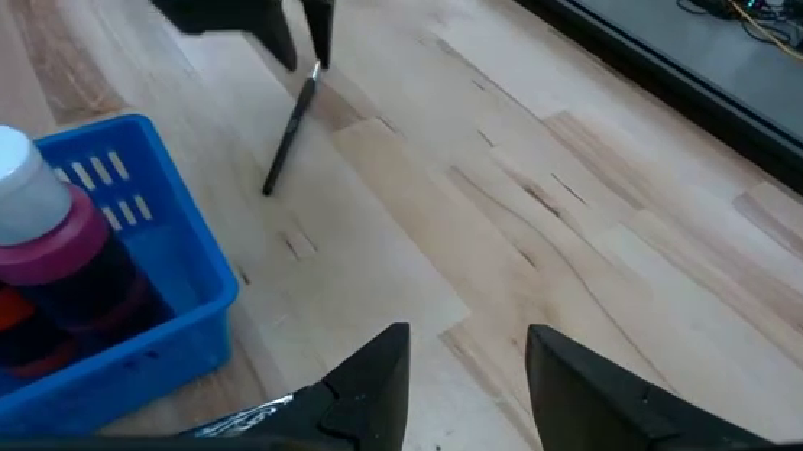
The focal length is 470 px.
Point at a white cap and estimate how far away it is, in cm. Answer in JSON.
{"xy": [15, 195], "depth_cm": 12.5}
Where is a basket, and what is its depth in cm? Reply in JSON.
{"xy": [109, 156], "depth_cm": 20.4}
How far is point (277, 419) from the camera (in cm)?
6.3
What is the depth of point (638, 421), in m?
0.063
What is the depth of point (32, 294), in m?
0.149
